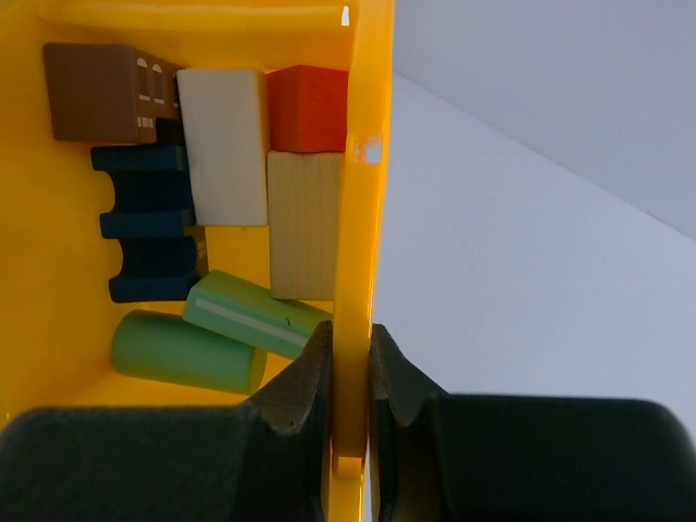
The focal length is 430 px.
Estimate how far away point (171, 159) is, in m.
0.17
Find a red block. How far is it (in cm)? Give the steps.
Pixel: (308, 97)
Opposite edges: (307, 65), (307, 152)
Size in the image = 152 - 65 = 87 px
Physical size ~ 3.3 cm
Distance from the camera = focal length * physical size / size in the image = 430 * 3.3 / 87 = 16.3 cm
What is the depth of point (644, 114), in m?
0.54
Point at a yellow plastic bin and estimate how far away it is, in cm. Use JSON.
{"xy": [59, 318], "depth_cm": 16.1}
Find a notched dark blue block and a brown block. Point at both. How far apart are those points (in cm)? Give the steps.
Notched dark blue block: at (160, 269), depth ~ 19.0 cm
Brown block: at (302, 179), depth ~ 17.6 cm
Difference across the image ~ 7.5 cm
Depth difference = 19.0 - 17.6 = 1.4 cm
Total distance = sqrt(difference across the image**2 + depth difference**2) = sqrt(7.5**2 + 1.4**2) = 7.6 cm
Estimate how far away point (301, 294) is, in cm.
18.2
